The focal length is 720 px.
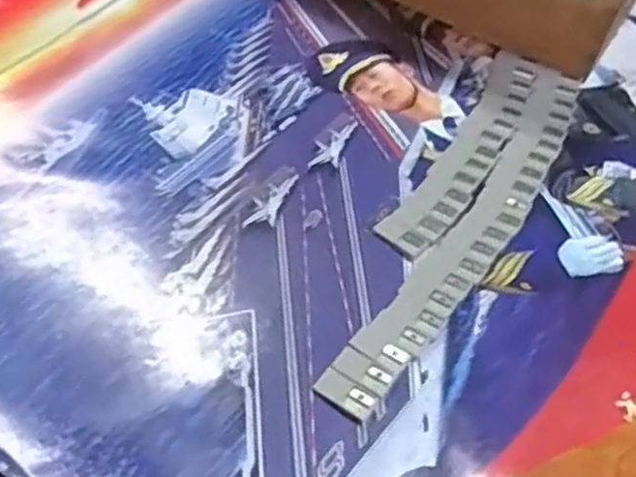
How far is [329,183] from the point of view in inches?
15.94

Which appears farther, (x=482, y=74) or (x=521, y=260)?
(x=482, y=74)

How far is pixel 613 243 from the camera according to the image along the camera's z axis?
15.38 inches

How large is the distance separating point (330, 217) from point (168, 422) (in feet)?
0.456

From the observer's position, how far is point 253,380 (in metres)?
0.328

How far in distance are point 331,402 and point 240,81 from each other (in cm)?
22.1

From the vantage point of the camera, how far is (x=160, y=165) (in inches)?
15.93

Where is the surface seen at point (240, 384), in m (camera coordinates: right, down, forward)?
(-0.035, 0.066, 0.325)

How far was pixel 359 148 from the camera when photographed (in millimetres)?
425

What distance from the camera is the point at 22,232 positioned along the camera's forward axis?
36.9 cm

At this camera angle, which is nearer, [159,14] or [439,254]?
[439,254]

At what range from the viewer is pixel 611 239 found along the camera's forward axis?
392 millimetres

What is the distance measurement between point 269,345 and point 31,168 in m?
0.172

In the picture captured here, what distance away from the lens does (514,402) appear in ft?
1.081

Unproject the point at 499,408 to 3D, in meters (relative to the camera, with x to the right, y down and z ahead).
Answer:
(0.083, 0.078, 0.327)

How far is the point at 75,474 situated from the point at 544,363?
0.707 feet

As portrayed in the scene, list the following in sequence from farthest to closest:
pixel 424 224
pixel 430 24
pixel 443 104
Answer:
pixel 430 24
pixel 443 104
pixel 424 224

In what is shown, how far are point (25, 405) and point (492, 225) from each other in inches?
9.71

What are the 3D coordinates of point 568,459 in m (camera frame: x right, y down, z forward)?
(0.108, 0.095, 0.309)

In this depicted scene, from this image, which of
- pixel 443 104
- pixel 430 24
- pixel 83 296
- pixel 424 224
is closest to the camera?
pixel 83 296

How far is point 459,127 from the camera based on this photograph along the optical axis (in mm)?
434

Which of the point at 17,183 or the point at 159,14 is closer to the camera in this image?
the point at 17,183

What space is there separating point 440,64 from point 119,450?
0.312 m
